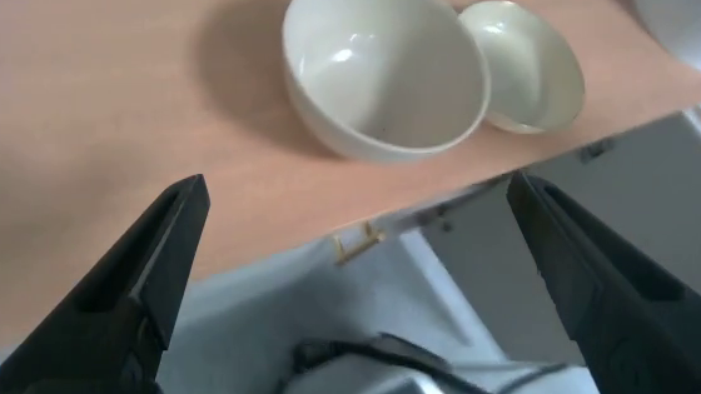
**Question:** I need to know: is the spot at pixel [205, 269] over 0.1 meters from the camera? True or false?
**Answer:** True

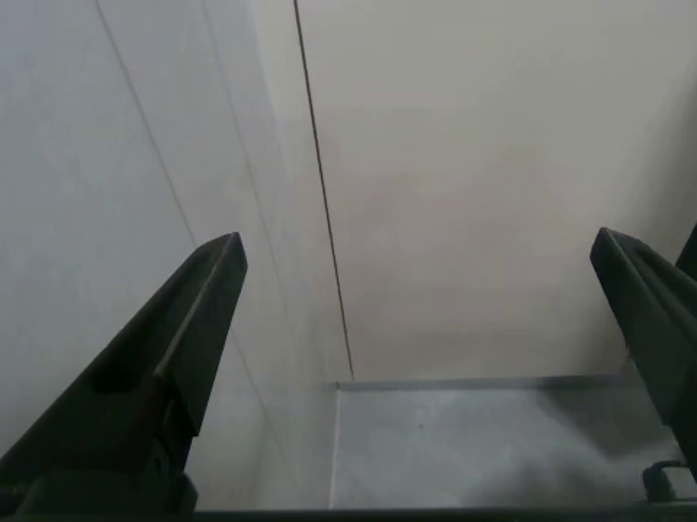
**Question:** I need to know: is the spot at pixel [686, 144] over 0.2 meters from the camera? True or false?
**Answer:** True

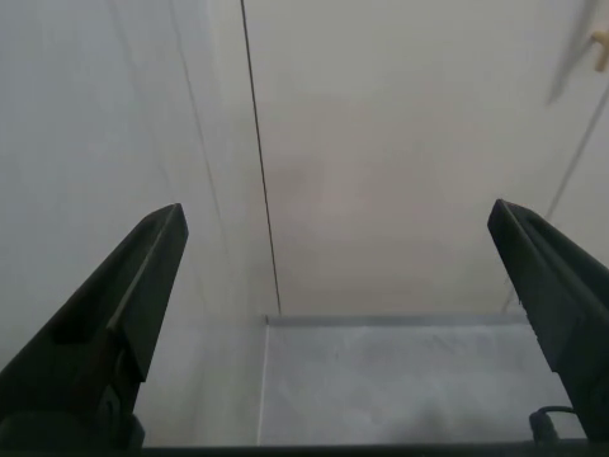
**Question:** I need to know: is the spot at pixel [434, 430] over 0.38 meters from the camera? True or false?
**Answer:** True

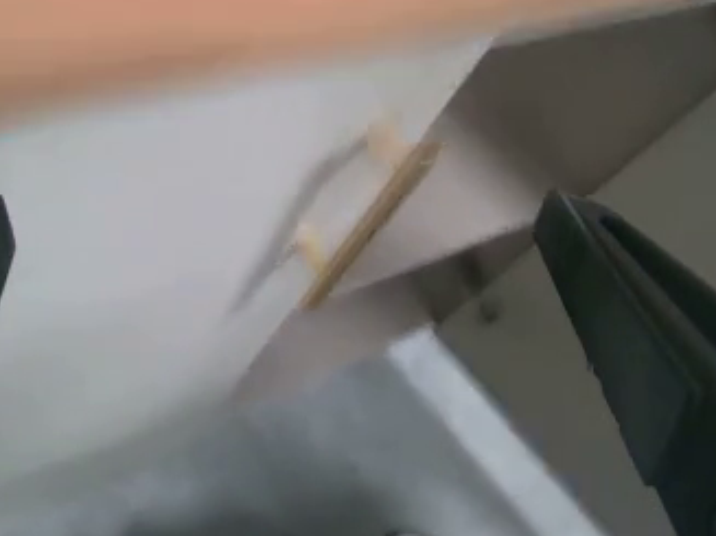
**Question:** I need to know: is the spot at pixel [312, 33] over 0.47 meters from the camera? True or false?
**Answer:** False

